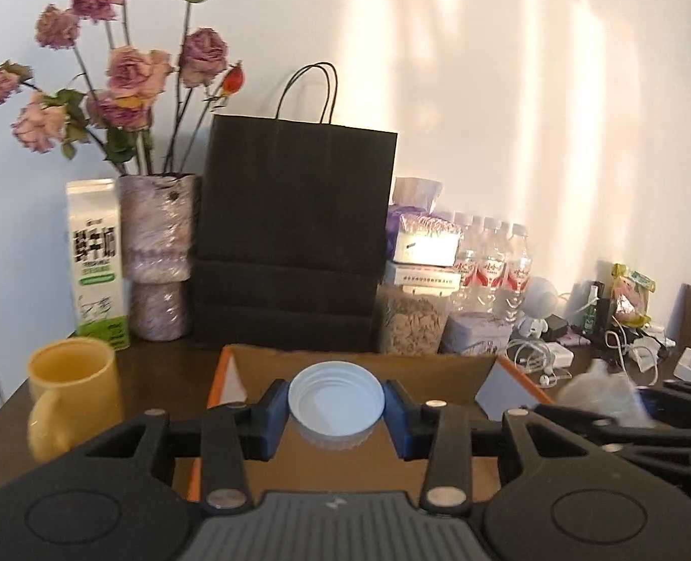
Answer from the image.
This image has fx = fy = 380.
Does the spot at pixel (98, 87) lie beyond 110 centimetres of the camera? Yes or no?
No
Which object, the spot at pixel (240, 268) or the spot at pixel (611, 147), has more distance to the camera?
The spot at pixel (611, 147)
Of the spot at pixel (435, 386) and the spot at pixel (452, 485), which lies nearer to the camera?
The spot at pixel (452, 485)
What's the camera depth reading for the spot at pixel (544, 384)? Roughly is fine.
52 centimetres
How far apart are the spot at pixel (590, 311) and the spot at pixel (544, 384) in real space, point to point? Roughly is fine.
34 centimetres
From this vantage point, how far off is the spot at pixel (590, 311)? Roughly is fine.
74 centimetres
